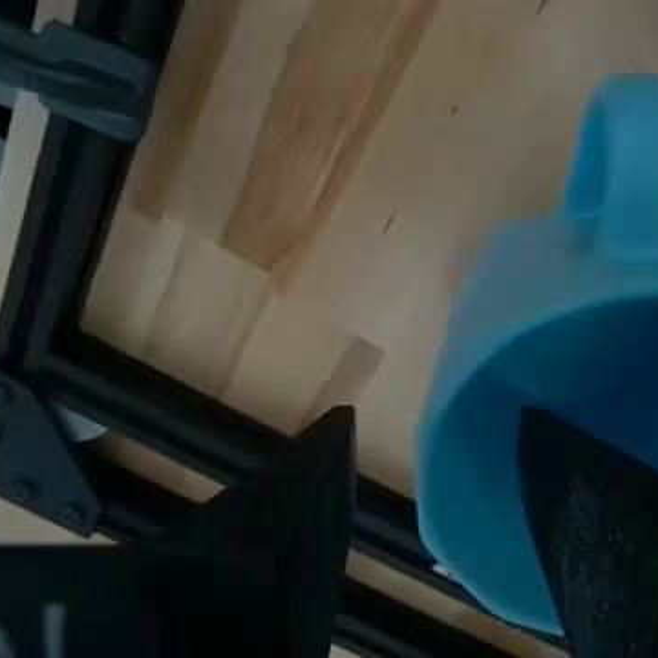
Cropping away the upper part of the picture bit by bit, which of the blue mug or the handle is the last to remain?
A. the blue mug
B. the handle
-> A.
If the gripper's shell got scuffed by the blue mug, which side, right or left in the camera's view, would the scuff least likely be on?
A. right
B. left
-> B.
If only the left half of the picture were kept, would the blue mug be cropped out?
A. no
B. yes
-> B.
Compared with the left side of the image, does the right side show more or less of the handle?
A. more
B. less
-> A.
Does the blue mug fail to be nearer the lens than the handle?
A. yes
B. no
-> A.
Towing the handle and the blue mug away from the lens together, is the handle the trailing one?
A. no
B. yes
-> B.
